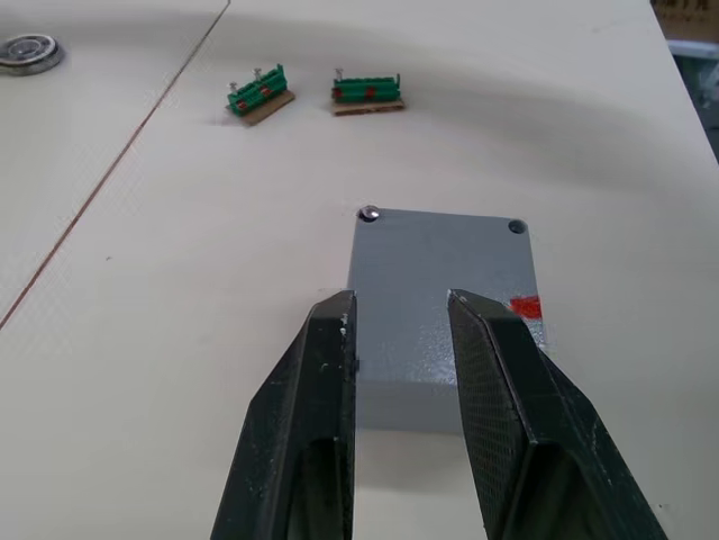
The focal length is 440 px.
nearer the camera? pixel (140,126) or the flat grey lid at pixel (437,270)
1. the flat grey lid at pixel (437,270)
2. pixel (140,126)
1

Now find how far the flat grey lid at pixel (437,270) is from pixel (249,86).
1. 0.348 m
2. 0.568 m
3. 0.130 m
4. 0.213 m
4

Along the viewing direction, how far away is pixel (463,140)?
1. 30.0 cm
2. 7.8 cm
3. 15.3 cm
1

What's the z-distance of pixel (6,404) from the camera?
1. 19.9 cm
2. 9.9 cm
1

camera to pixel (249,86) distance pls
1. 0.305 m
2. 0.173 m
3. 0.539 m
1

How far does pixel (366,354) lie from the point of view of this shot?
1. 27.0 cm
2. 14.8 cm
2

